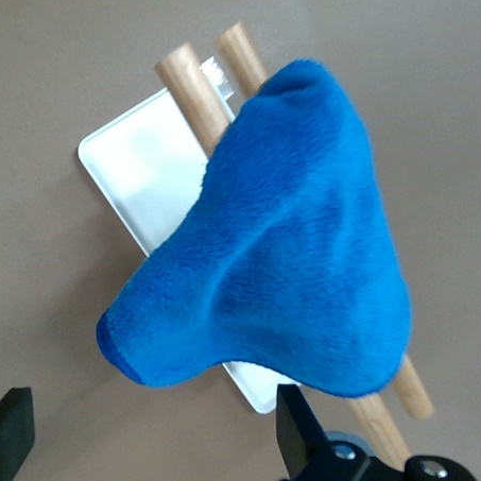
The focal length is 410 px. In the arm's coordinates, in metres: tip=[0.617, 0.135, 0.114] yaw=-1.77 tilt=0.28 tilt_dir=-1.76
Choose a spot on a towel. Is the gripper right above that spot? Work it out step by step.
Towel: at (277, 275)
Spot straight below the gripper: (148, 376)
Offset right in the picture ≈ 0.042 m
Offset up in the picture ≈ 0.047 m
Picture right, in the arm's axes = (cos(yaw), sin(yaw)) = (cos(-1.77), sin(-1.77)) = (-0.198, -0.980)
Picture up, in the arm's axes = (-sin(yaw), cos(yaw)) = (0.980, -0.198)
Move = offset right · picture right + offset up · picture up = 0.042 · (-0.198, -0.980) + 0.047 · (0.980, -0.198) = (0.038, -0.050) m
Goal = tip + move = (0.617, 0.135) + (0.038, -0.050) = (0.655, 0.085) m
Distance to move = √(0.038² + (-0.050)²) = 0.063 m
Lined up (within 0.02 m)? 0.063 ≥ 0.02, so no
